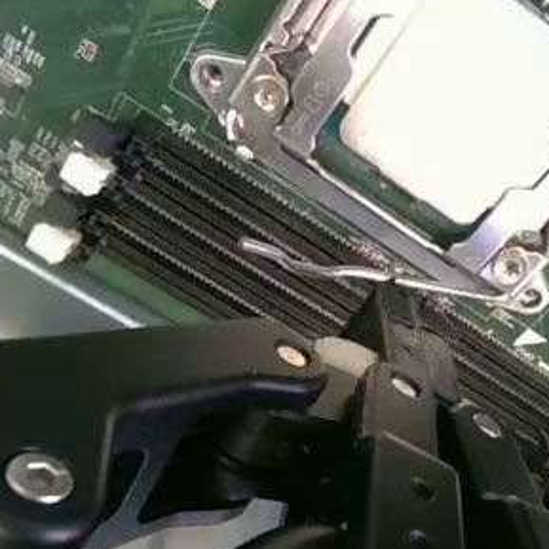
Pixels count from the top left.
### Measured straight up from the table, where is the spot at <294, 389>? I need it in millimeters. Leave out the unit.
79

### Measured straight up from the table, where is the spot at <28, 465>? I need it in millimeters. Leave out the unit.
113

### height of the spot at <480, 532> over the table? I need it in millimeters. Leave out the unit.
91

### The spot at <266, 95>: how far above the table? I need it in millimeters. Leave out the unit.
0

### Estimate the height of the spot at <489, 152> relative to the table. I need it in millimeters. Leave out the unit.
0

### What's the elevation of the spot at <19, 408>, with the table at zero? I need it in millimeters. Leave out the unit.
106

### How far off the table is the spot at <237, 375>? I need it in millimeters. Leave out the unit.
83

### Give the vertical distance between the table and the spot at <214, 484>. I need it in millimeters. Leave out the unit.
87

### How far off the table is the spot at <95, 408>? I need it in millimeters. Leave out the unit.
101

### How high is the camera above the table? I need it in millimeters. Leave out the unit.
166

